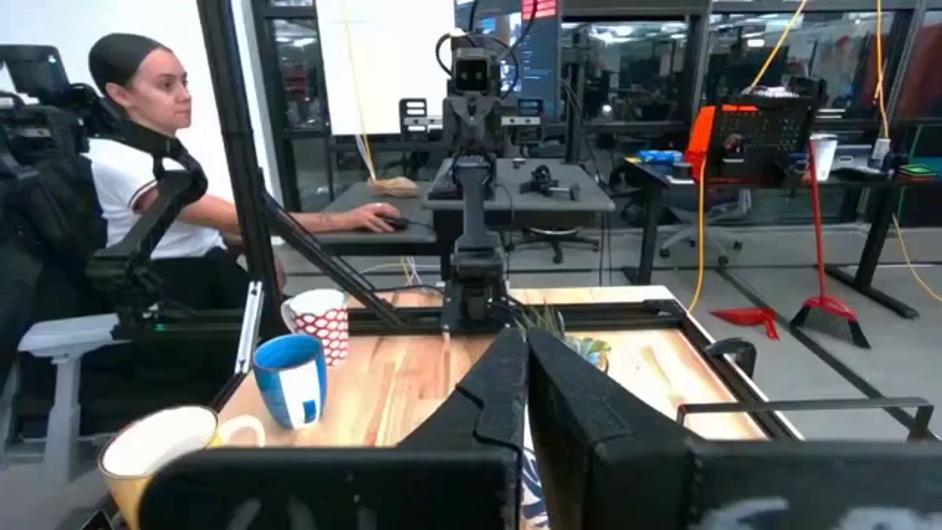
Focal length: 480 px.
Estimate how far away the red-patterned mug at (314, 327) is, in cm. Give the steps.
True size ≈ 8.2 cm
Opposite edges: (290, 329), (345, 326)
Apparent size = sqrt((345 - 290)^2 + (329 - 326)^2) = 55 px
Depth = focal length * true size / apparent size = 480 * 8.2 / 55 = 71.6 cm
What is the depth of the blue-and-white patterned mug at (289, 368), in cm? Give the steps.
True size ≈ 11.8 cm
Opposite edges: (283, 336), (301, 427)
Apparent size = sqrt((301 - 283)^2 + (427 - 336)^2) = 93 px
Depth = focal length * true size / apparent size = 480 * 11.8 / 93 = 60.9 cm
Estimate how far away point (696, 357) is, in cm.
76.9
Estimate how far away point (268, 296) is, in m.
0.803
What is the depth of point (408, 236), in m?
1.158
